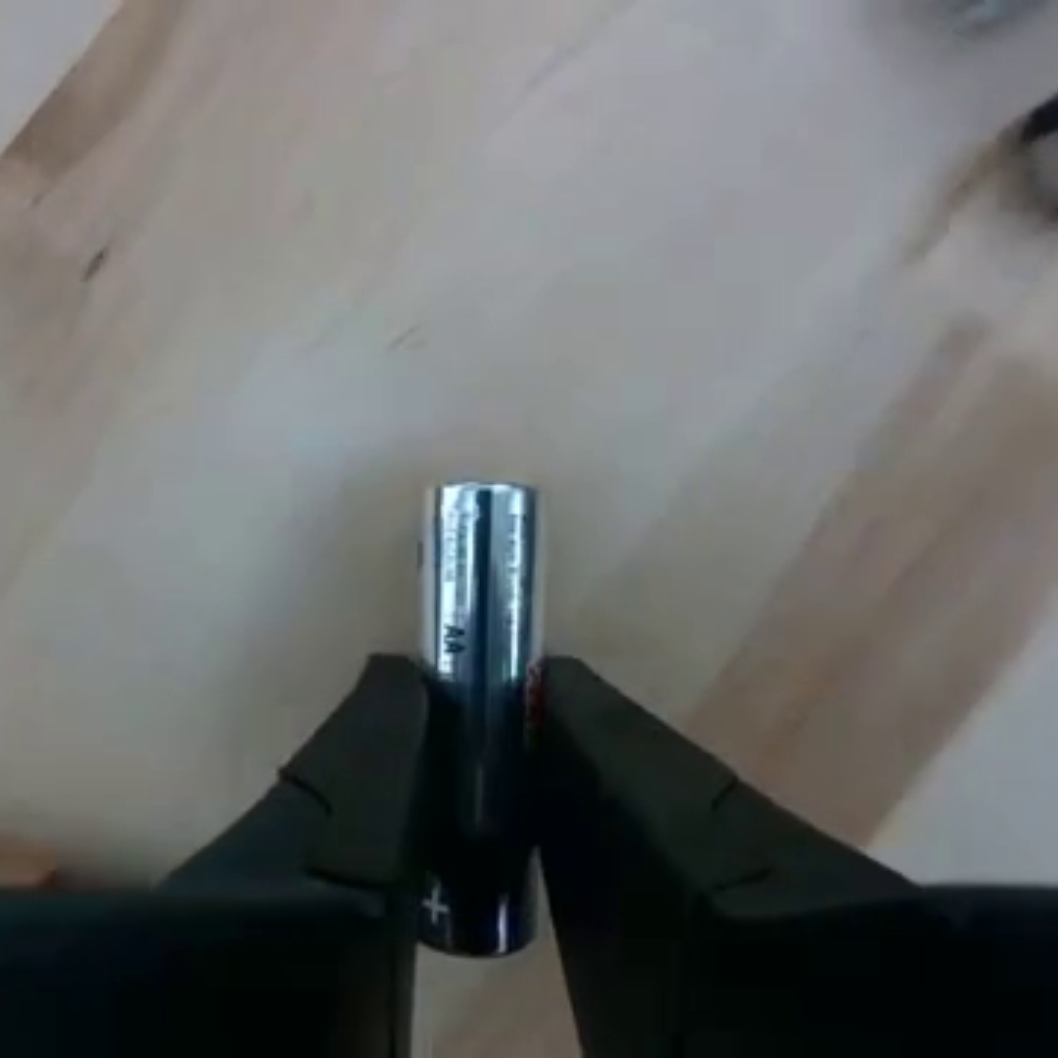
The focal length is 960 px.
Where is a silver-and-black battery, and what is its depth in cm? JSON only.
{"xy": [480, 553], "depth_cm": 9.7}
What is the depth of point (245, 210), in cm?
11.2
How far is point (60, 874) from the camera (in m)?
0.111
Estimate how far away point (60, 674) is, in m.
0.111
